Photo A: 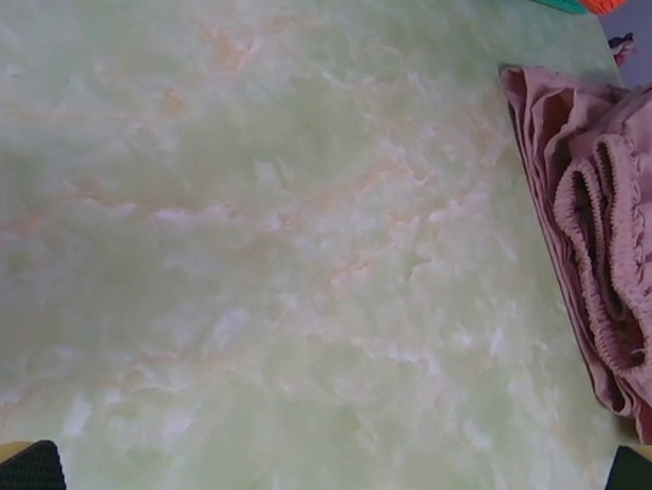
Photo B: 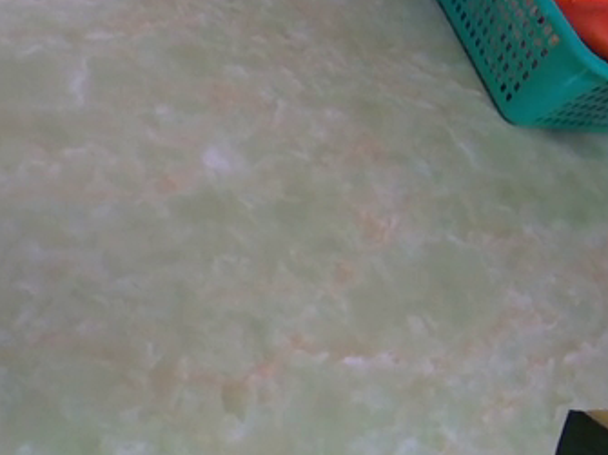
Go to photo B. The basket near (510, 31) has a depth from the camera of 24.0 inches.
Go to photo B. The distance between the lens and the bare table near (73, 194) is 15.2 inches.
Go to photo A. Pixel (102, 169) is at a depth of 9.3 inches.
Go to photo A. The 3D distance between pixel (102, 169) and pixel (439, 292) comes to 7.9 inches.
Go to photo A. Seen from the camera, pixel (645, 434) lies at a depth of 15.7 inches.
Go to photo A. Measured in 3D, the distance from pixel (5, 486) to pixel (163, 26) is 9.8 inches.
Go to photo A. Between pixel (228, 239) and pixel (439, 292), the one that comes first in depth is pixel (228, 239).
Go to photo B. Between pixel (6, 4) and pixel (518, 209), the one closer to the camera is pixel (6, 4).
